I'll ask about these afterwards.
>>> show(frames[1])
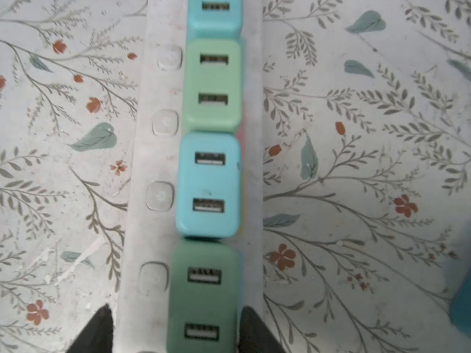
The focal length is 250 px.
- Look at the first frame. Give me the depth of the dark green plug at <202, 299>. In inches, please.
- From the lens, the dark green plug at <202, 299> is about 3.7 in away.
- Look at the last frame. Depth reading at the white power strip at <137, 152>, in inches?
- The depth of the white power strip at <137, 152> is 5.6 in.
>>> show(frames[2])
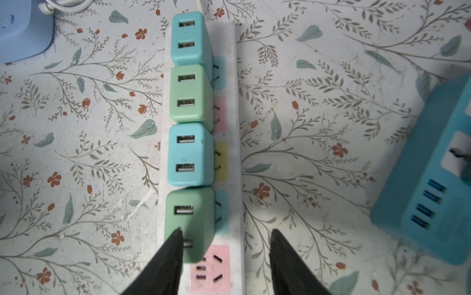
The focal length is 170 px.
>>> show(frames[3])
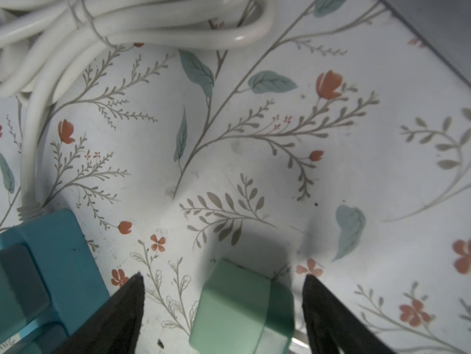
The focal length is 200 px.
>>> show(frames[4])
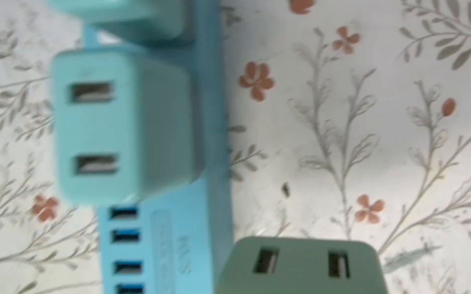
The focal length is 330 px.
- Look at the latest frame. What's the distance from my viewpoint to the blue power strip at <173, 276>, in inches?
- The distance between the lens and the blue power strip at <173, 276> is 5.8 in.
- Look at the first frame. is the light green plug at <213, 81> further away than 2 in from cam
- yes
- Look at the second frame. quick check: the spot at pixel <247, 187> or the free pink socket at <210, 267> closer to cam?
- From the camera's viewpoint, the closer of the spot at pixel <247, 187> and the free pink socket at <210, 267> is the free pink socket at <210, 267>.
